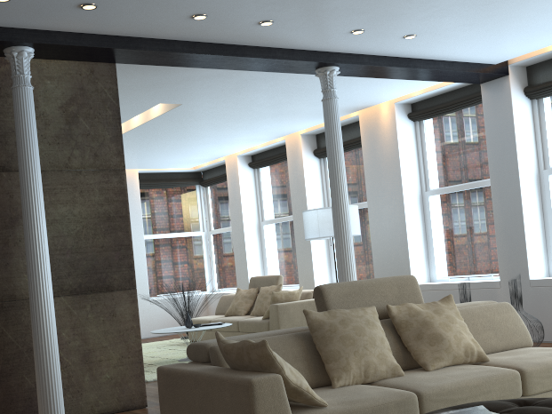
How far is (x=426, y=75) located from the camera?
8385mm

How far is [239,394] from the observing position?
357cm

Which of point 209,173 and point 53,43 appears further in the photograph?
point 209,173

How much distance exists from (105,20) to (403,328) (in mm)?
3113

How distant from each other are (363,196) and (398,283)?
6403 mm

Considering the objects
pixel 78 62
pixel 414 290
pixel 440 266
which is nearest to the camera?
pixel 414 290

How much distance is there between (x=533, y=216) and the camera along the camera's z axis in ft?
28.7

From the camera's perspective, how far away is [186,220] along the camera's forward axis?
48.9ft

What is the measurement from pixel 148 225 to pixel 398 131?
19.3ft

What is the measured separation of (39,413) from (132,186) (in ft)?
27.9

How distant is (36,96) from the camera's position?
20.5ft

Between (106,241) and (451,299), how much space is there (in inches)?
113

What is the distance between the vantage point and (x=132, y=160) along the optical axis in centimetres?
1275

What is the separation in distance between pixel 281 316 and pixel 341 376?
5.78 metres

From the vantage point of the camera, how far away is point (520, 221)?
8.69 metres

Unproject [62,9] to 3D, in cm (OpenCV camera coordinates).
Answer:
(-148, -137, 550)

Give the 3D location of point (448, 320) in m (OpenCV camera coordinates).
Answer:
(1.05, 0.69, 4.83)

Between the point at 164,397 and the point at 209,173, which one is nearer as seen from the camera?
the point at 164,397

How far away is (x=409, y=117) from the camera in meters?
10.3

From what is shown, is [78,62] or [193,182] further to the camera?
[193,182]

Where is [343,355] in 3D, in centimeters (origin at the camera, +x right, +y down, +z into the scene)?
(37, 82, 432)

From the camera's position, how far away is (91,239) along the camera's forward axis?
250 inches

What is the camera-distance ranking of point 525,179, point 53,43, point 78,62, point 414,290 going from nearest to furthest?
point 414,290 < point 53,43 < point 78,62 < point 525,179
